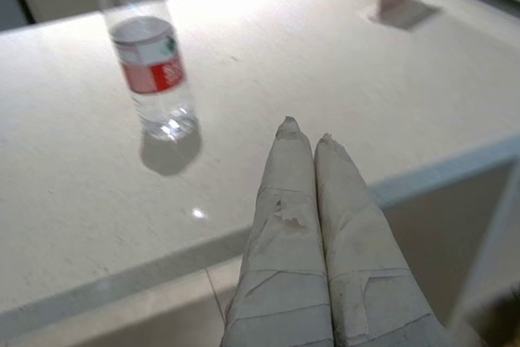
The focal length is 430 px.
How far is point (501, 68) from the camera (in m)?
0.551
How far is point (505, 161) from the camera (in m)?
0.498
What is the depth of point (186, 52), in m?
0.637
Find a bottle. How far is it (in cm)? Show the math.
Pixel: (132, 4)
Endpoints: (115, 47), (171, 26)
Size in pixels = sqrt((171 - 115)^2 + (47 - 26)^2) = 60 px
Actual size ≈ 5.7 cm
Distance = focal length * actual size / size in pixels = 430 * 5.7 / 60 = 40.9 cm
